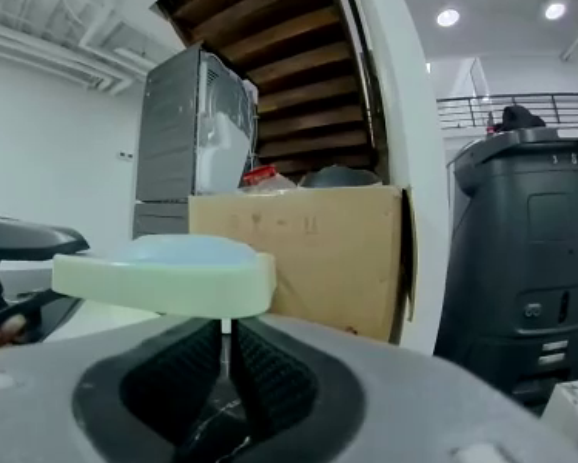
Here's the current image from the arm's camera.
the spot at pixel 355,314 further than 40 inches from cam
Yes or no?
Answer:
no
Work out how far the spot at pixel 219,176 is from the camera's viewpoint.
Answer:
42 inches
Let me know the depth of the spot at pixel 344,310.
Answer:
20 inches
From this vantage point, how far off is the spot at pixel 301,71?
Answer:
67 inches
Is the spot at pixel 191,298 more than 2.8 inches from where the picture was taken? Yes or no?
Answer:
yes
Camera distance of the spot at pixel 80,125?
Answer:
67 inches
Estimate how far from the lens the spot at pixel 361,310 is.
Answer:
19 inches
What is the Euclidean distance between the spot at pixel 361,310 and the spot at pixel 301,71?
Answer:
74 inches
